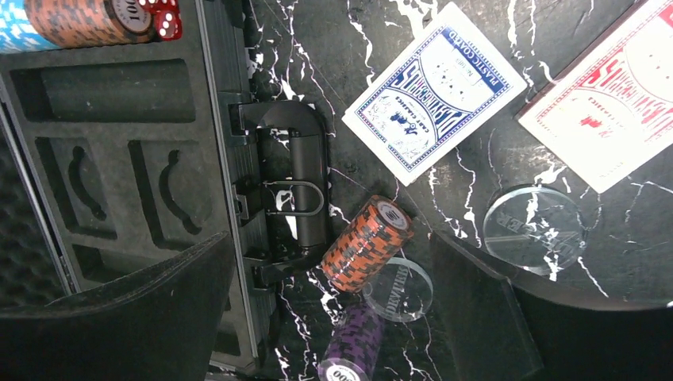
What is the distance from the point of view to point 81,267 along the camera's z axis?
0.340 meters

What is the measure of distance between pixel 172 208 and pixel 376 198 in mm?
170

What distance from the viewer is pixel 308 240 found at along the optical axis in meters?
0.274

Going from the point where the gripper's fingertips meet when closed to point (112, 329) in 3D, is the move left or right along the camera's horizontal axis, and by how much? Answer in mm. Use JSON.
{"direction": "left", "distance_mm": 43}

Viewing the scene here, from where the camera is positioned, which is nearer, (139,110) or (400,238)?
(400,238)

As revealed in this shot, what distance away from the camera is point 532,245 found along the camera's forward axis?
0.238m

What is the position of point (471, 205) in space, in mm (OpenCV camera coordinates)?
(97, 8, 247)

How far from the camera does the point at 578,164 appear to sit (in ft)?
0.657

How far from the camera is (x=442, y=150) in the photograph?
0.221 meters

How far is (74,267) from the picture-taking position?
33.9 cm

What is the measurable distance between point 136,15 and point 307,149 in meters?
0.139

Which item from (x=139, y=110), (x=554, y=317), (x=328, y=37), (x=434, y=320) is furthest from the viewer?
(x=434, y=320)

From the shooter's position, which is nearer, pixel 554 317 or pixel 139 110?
pixel 554 317

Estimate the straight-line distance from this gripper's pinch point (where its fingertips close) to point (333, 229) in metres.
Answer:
0.141

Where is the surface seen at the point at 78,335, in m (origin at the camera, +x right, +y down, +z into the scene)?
(-0.044, 0.024, 0.058)

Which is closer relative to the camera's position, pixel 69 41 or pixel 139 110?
pixel 69 41

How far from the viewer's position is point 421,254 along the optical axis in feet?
0.894

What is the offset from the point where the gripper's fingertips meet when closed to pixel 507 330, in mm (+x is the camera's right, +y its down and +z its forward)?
(43, 14, -67)

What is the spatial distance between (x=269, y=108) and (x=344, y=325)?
0.598 feet

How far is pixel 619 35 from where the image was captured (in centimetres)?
17.6

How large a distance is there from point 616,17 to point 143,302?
0.255 metres

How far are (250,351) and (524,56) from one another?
0.987 ft

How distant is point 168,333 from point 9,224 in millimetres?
365

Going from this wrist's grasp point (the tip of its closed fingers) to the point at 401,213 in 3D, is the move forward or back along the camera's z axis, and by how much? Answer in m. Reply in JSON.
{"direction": "forward", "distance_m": 0.107}

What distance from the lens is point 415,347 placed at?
306 millimetres

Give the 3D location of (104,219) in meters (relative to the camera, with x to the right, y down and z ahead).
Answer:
(-0.216, 0.024, 0.317)

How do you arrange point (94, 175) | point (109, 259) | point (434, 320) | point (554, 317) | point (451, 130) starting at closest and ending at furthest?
point (554, 317)
point (451, 130)
point (434, 320)
point (94, 175)
point (109, 259)
